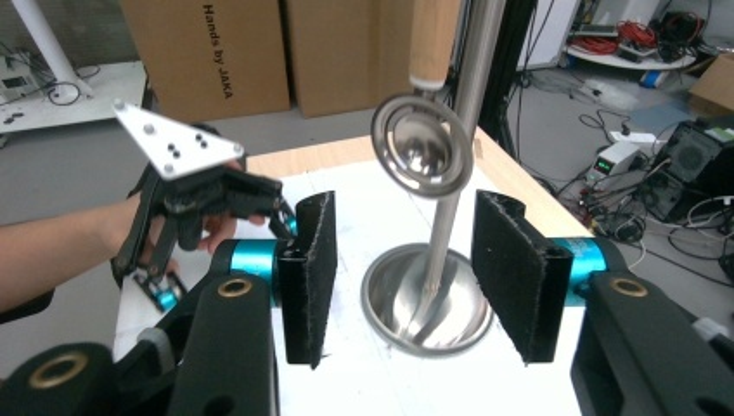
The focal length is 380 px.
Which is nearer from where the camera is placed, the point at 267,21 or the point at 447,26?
the point at 447,26

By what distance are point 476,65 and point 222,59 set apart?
1782 mm

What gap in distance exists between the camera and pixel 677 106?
2.16 metres

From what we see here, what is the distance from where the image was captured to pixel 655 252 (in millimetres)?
1357

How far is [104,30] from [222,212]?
2.72 metres

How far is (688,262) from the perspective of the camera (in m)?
1.32

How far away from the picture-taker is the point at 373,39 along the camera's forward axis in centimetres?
178.5

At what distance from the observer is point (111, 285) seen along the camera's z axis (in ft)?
4.06

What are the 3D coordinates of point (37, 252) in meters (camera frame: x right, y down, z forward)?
(-0.317, 0.043, 0.360)

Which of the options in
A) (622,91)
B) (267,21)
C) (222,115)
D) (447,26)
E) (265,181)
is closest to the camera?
(447,26)

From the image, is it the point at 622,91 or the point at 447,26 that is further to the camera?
the point at 622,91

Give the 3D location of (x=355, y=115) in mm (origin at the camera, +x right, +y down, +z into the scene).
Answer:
(-57, -489, 2002)

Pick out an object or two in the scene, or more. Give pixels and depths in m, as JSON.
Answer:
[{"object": "bowl", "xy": [423, 148], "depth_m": 0.234}]

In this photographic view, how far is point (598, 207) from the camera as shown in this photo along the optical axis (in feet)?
4.84

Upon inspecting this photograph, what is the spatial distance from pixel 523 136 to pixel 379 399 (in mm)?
1841

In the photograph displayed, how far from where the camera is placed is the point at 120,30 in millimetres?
2365

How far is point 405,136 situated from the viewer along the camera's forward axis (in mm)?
233

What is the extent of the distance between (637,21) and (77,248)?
3.16m
